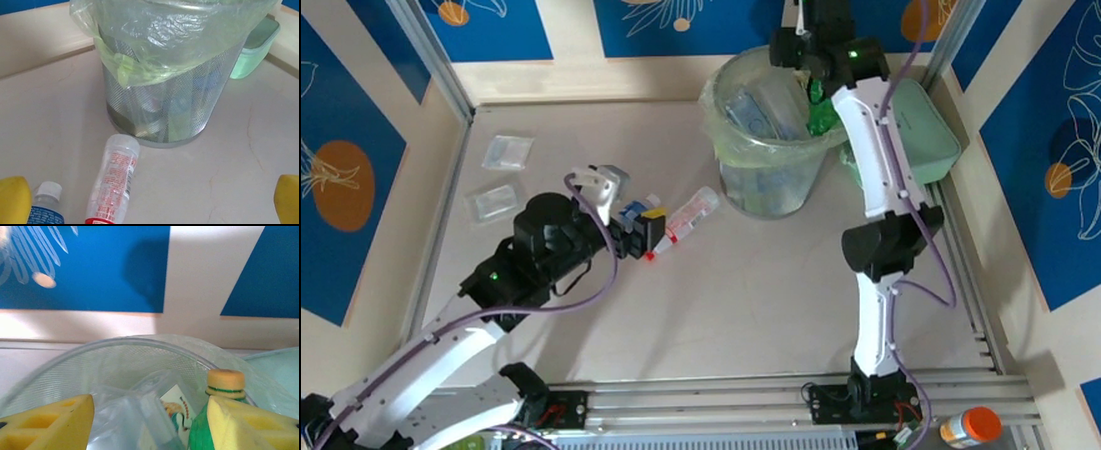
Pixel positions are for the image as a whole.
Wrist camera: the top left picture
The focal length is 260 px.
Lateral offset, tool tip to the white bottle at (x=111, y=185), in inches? Left 2.0 inches
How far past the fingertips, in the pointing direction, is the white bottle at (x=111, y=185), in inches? About 7.7 inches
